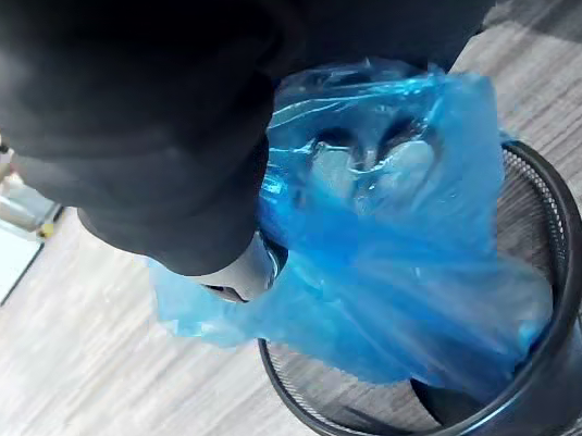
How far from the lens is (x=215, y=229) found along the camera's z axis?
0.240 feet

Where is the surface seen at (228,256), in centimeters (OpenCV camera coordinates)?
(-1.6, 1.0, 8.3)

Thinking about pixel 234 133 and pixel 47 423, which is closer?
pixel 234 133

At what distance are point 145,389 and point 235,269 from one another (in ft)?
3.134

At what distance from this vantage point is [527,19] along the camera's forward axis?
582mm

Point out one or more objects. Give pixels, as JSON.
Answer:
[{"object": "black mesh bin", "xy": [555, 216]}, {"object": "blue bag", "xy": [409, 254]}]

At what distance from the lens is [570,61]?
0.492m

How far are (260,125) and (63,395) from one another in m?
1.669

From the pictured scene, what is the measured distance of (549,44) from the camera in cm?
52.9

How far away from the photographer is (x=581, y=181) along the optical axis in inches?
16.14

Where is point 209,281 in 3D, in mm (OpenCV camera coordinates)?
(-23, 18, 91)

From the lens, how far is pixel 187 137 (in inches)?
2.04

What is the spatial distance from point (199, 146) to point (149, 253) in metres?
0.035

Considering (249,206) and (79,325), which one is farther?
(79,325)

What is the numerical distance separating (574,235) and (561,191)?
0.053 m

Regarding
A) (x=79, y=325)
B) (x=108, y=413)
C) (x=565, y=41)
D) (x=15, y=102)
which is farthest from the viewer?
(x=79, y=325)

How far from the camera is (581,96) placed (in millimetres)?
458

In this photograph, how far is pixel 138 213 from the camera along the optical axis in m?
0.060
